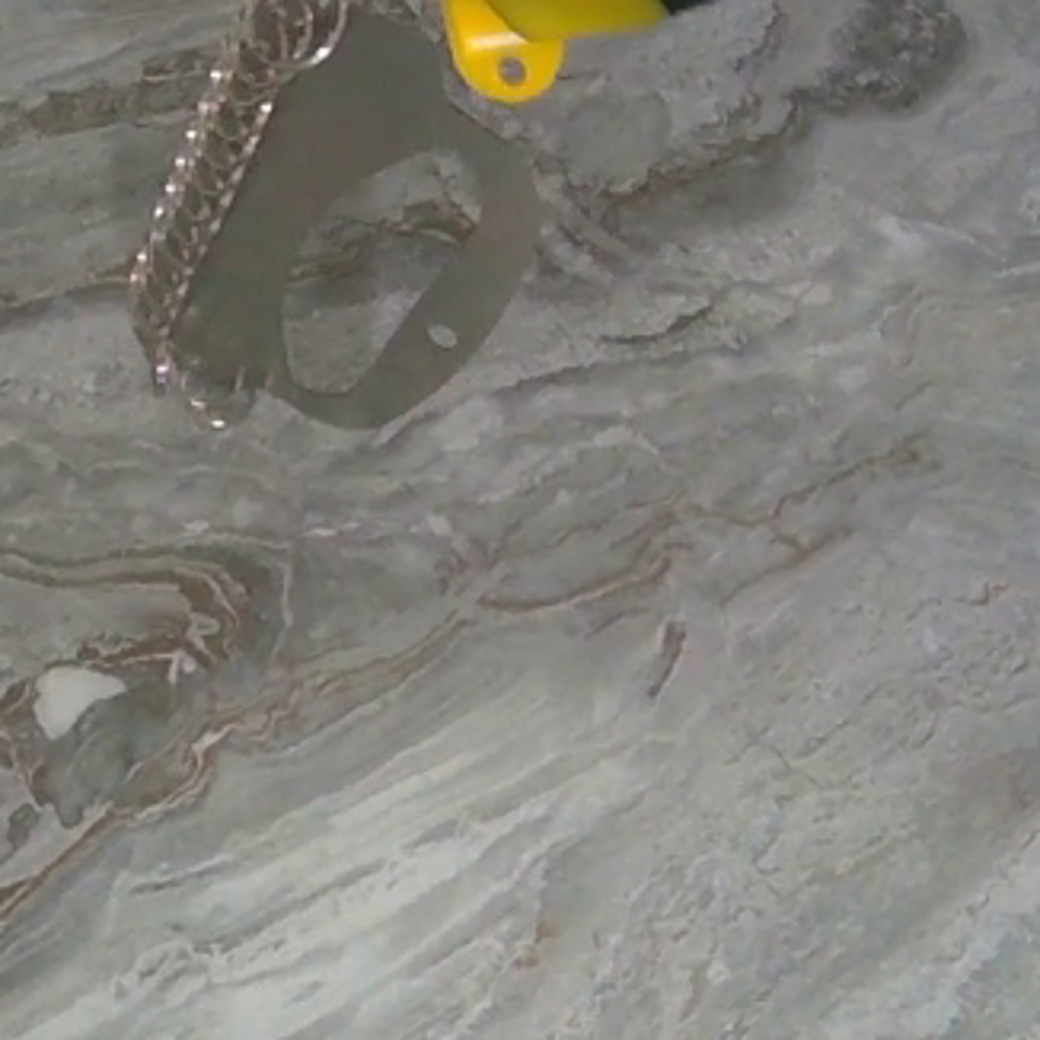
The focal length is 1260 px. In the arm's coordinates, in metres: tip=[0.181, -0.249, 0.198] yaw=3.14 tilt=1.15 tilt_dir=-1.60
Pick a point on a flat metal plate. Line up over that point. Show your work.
Flat metal plate: pixel (374, 247)
Where the gripper would land: below the image
Offset right in the image ≈ -0.027 m
Offset up in the image ≈ 0.295 m
Image right, in the arm's axes = (cos(yaw), sin(yaw)) = (cos(3.14), sin(3.14)) = (-1.000, 0.002)
Image up, in the arm's axes = (-sin(yaw), cos(yaw)) = (-0.002, -1.000)
Move = offset right × image right + offset up × image up = -0.027 × (-1.000, 0.002) + 0.295 × (-0.002, -1.000) = (0.026, -0.295) m
New position = tip + move = (0.181, -0.249) + (0.026, -0.295) = (0.207, -0.544) m
Length of the move = √(0.026² + (-0.295)²) = 0.296 m
Already lined up (within 0.02 m)? 0.296 ≥ 0.02, so no
